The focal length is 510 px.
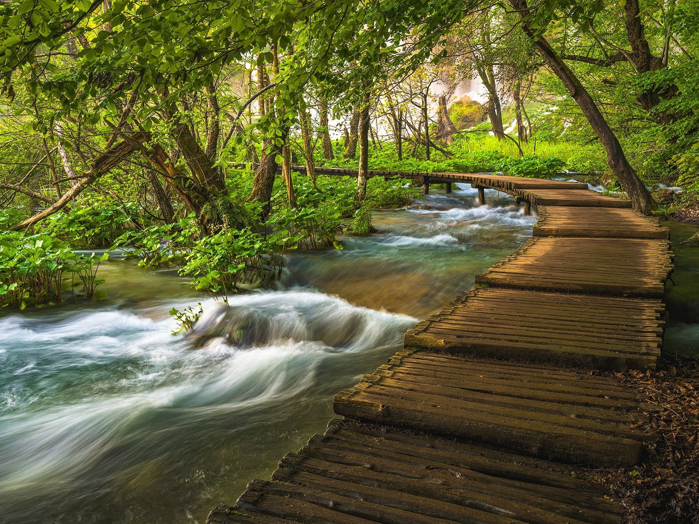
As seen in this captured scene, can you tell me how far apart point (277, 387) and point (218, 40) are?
3410 mm

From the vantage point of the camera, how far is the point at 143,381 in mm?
5302

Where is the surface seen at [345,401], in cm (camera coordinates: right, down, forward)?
(-2, 72, 262)

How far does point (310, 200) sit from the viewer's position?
485 inches

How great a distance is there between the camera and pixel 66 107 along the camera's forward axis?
101 inches

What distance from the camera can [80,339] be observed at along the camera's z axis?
6422mm

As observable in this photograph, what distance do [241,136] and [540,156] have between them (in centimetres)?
2045

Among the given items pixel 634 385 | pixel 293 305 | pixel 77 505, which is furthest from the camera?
pixel 293 305

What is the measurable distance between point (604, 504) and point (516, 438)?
45 cm

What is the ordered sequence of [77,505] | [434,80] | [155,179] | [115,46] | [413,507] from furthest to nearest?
[434,80] → [155,179] → [77,505] → [115,46] → [413,507]

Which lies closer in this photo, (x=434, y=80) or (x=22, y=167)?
(x=22, y=167)

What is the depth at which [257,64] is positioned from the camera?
2411 millimetres

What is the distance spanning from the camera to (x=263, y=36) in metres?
2.57

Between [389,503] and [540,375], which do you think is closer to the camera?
[389,503]

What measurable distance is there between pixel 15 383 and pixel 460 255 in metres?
7.06

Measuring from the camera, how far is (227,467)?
363 cm

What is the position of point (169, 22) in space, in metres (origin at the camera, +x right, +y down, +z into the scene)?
(-0.87, -1.16, 2.48)

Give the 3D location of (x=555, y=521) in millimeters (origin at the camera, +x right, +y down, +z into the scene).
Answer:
(760, 956, 1845)

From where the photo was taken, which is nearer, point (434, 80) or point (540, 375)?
point (540, 375)

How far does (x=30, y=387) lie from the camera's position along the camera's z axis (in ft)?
17.3

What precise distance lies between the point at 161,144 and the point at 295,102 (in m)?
5.66

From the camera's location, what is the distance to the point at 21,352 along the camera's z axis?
601cm

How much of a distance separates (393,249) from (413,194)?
280 inches
